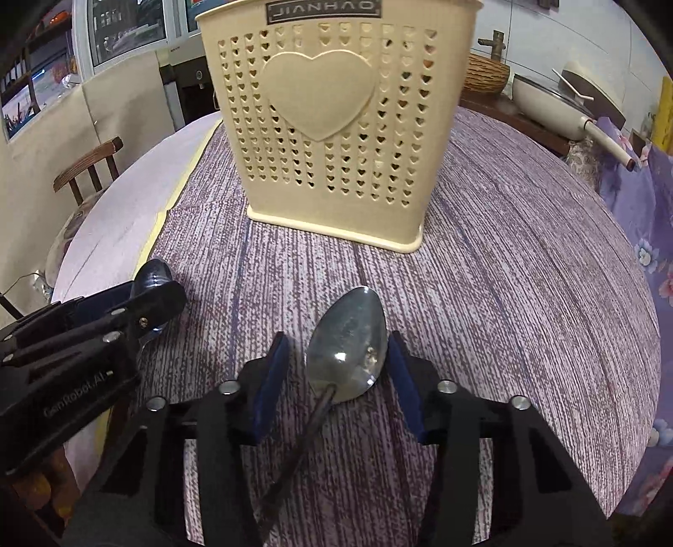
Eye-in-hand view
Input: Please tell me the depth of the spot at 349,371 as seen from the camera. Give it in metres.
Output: approximately 0.099 m
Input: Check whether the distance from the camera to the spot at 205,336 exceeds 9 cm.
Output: yes
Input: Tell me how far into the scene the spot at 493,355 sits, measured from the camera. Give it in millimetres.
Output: approximately 118 mm
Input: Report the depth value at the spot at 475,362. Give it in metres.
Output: approximately 0.117 m
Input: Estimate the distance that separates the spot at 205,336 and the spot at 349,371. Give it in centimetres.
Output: approximately 8.3 cm
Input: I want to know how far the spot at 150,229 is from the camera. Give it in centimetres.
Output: approximately 18.4 cm
